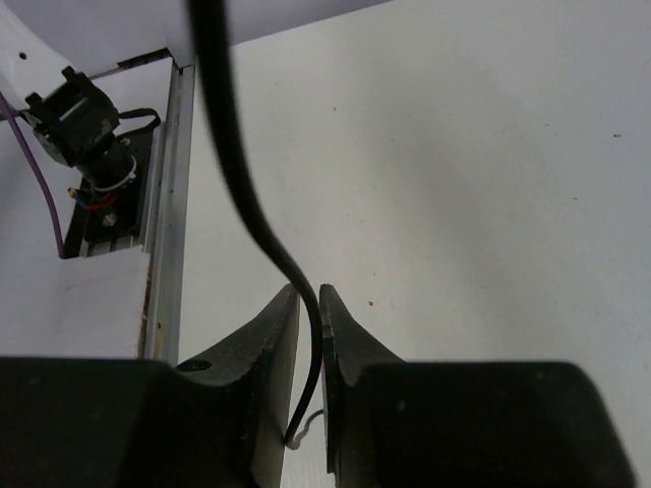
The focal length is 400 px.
Query: Range to the metal rail at pixel (x=168, y=203), in inches? Tell me briefly.
Result: Somewhere near 20.2 inches.
Query: How far is the metal rail at pixel (x=168, y=203) away from the spot at pixel (x=278, y=374), in inches? Answer in a sentence.
Result: It's about 18.5 inches.
Query: Which is farther from the spot the photo was taken from, the spot at pixel (x=83, y=22) or the spot at pixel (x=467, y=310)? Answer in a sentence.
Result: It would be the spot at pixel (x=83, y=22).
Query: Which one is closer up, the spot at pixel (x=464, y=178) or the spot at pixel (x=278, y=374)? Answer in a sentence.
Result: The spot at pixel (x=278, y=374) is nearer.
Query: Estimate the distance from the camera to the spot at pixel (x=417, y=209). Use inches. Tell me briefly.
Result: 16.6 inches from the camera.
Query: Which is further off, the spot at pixel (x=159, y=50) or the spot at pixel (x=611, y=341)? Answer in a sentence.
Result: The spot at pixel (x=159, y=50) is further.
Query: How far is the spot at pixel (x=83, y=22) away from the spot at pixel (x=467, y=310), in inches? Tell me briefly.
Result: Approximately 29.8 inches.
